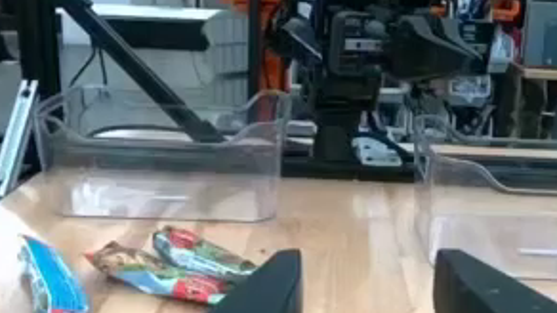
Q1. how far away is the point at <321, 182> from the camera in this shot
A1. 75.9 cm

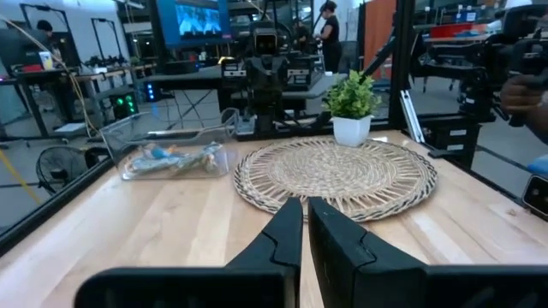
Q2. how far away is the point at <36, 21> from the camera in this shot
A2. 368.8 cm

